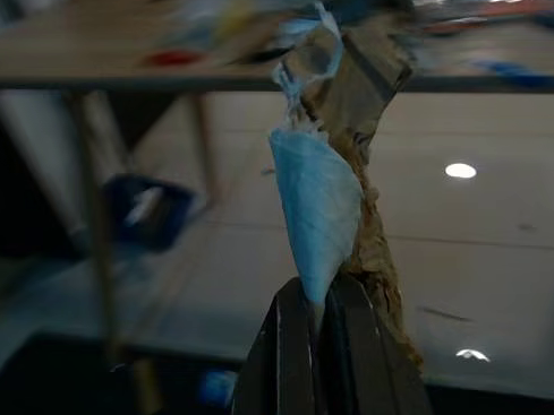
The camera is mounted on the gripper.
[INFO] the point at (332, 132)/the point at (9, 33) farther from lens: the point at (9, 33)
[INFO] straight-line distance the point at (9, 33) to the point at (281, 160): 0.953m
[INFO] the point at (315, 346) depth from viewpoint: 0.083m
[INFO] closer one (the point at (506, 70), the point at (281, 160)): the point at (281, 160)
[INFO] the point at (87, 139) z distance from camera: 0.793m
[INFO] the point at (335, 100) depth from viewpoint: 0.124m
